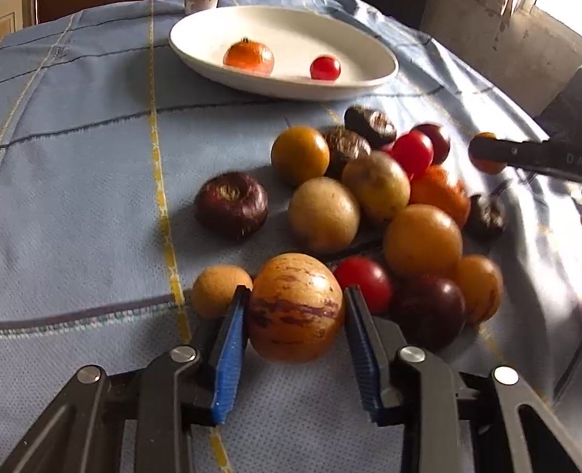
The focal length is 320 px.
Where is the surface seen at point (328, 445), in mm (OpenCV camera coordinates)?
(16, 91, 116)

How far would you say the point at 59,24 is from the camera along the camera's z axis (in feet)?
1.173

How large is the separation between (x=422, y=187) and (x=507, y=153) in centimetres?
8.1

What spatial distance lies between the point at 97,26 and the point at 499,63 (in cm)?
161.5

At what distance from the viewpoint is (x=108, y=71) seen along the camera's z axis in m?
0.267

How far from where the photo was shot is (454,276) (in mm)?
163

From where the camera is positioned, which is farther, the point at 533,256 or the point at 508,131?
the point at 508,131

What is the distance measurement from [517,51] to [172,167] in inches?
63.64

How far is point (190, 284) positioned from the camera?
0.157 metres

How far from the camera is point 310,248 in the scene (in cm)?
17.3

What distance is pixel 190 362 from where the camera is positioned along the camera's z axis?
0.243ft

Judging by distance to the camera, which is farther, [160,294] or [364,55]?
[364,55]

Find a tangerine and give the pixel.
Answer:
(248, 57)

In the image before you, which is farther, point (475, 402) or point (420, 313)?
point (420, 313)

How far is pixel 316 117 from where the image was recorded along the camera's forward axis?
0.870ft

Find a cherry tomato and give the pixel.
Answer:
[326, 67]

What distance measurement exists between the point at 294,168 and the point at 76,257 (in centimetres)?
14.1

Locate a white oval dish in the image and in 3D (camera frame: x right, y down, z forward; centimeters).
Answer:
(353, 44), at (8.3, -25.3, 36.1)

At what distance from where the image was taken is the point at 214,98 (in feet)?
0.840

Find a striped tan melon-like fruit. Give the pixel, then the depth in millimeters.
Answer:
(296, 308), 100 millimeters

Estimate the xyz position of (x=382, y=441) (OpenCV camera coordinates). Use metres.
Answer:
(0.041, 0.094, 0.118)
